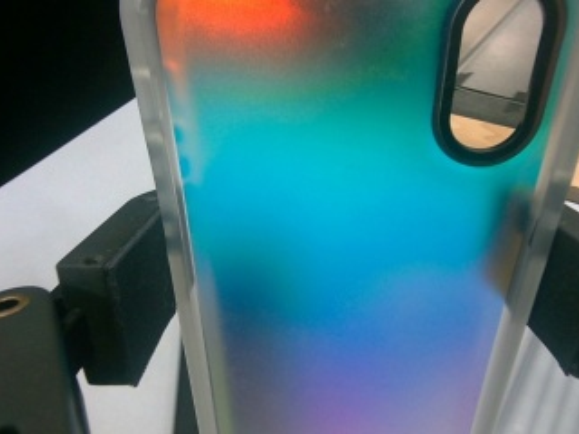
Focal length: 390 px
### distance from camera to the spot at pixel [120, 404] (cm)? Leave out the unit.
27.9

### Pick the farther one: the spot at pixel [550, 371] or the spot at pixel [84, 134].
spot at pixel [84, 134]

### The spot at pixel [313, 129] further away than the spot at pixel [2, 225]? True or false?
false

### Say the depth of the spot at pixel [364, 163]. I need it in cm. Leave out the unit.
6.8

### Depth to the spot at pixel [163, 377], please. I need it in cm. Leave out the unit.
28.4

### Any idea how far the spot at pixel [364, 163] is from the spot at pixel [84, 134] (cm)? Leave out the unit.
57.6

